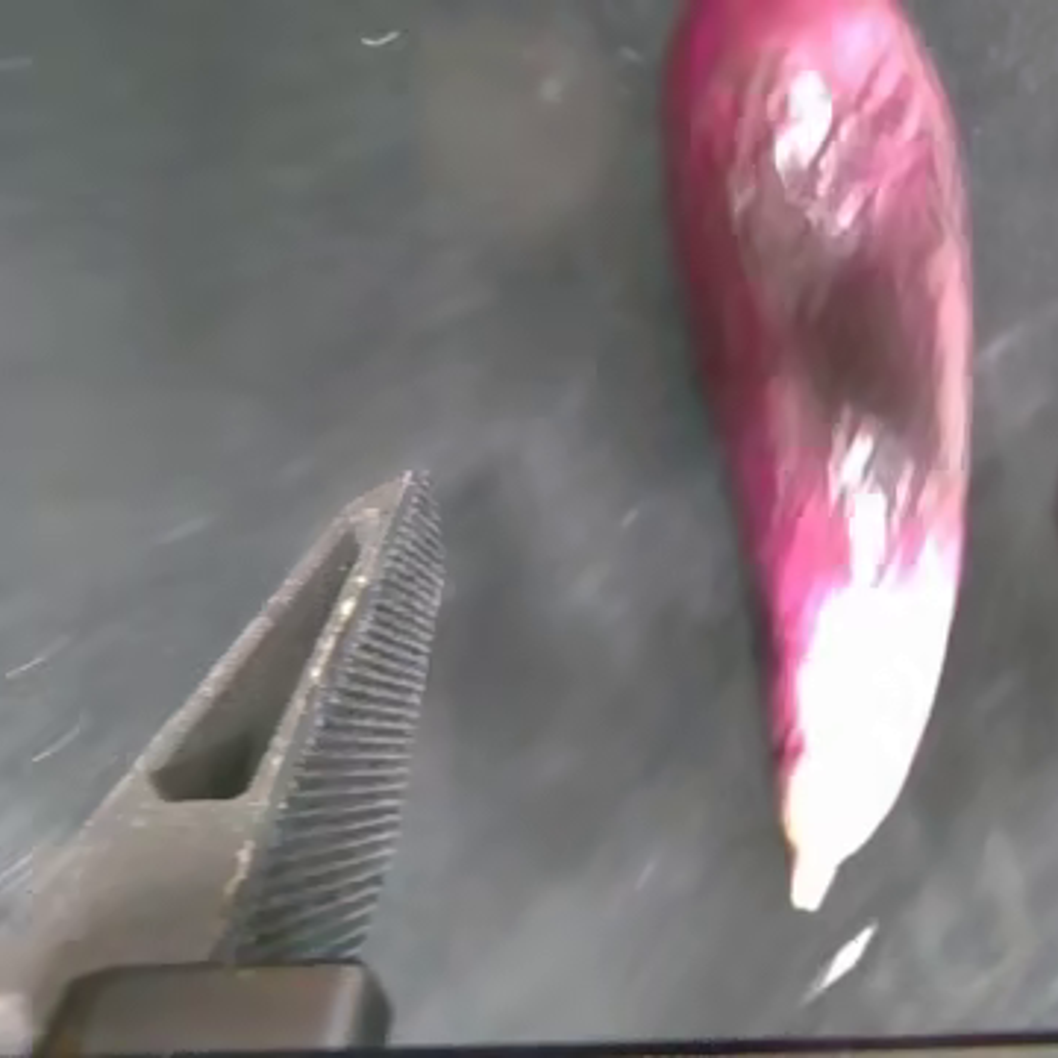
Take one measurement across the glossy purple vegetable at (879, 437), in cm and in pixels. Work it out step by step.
True size: about 4.0 cm
Endpoints: (726, 457), (968, 427)
Apparent size = sqrt((968 - 726)^2 + (457 - 427)^2) = 244 px
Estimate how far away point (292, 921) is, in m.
0.081
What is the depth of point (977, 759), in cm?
22.8
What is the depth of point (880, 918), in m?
0.224
